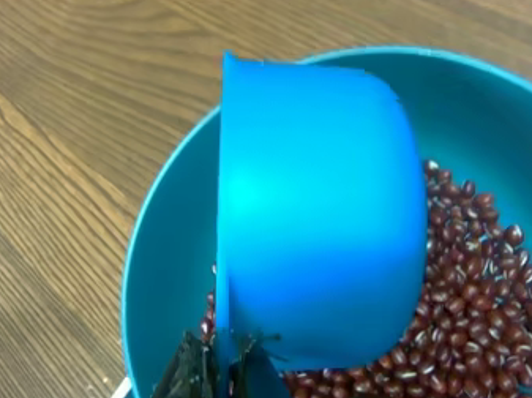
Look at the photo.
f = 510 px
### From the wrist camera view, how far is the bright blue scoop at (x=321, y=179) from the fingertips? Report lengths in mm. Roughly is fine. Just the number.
41

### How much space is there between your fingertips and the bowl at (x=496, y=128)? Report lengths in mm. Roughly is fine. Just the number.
141

